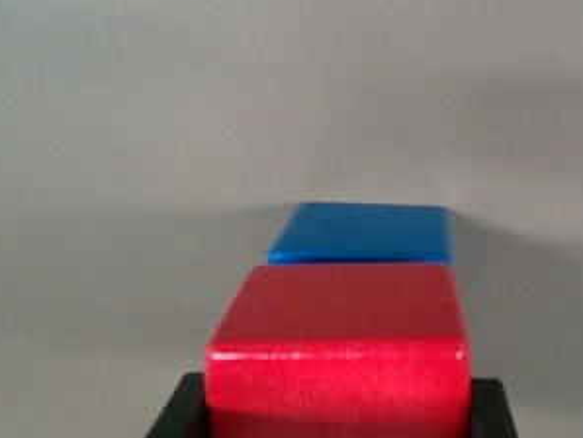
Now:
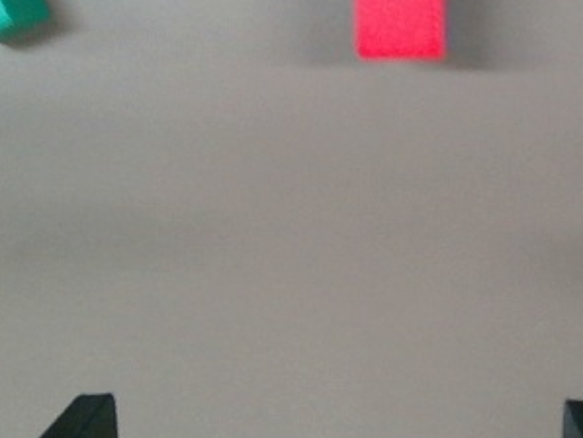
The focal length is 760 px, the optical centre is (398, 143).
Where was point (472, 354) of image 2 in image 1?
out of view
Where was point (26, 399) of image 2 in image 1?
out of view
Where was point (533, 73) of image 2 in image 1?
out of view
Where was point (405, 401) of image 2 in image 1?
out of view
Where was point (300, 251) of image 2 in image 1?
out of view
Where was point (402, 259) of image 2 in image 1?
out of view
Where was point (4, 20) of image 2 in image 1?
out of view
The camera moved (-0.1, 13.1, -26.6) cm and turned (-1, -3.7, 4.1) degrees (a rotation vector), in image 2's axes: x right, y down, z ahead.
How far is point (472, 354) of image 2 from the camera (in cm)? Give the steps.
Same point in image 1: out of view, so can't triangulate
Depth ≈ 56.0 cm
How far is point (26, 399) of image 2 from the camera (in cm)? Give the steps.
Same point in image 1: out of view, so can't triangulate
Depth ≈ 60.8 cm
